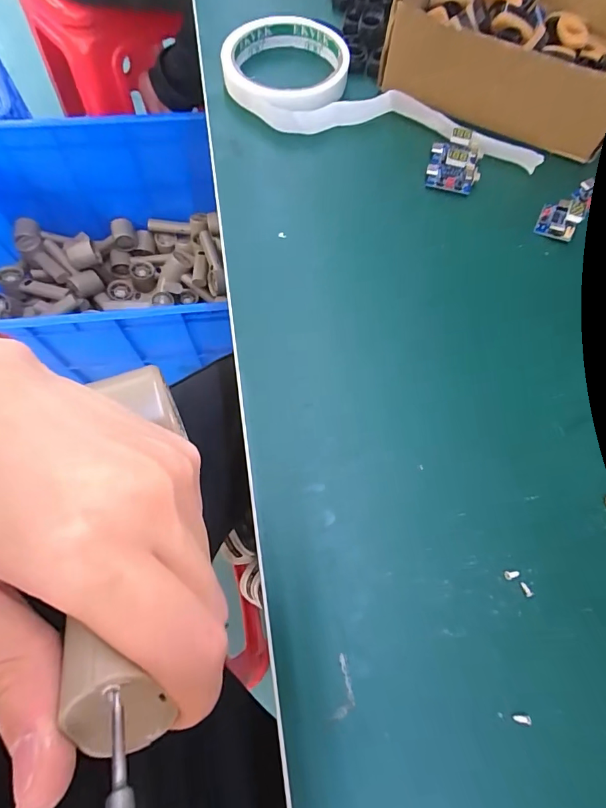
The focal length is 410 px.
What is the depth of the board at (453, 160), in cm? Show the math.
Opposite edges: (455, 125), (455, 194)
Actual size ~ 4.6 cm
Size in pixels = 194 - 125 = 69 px
Depth = focal length * actual size / size in pixels = 410 * 4.6 / 69 = 27.3 cm
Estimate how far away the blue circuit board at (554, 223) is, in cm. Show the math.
Opposite edges: (566, 199), (551, 240)
Actual size ~ 2.7 cm
Size in pixels = sqrt((566 - 551)**2 + (240 - 199)**2) = 44 px
Depth = focal length * actual size / size in pixels = 410 * 2.7 / 44 = 25.2 cm
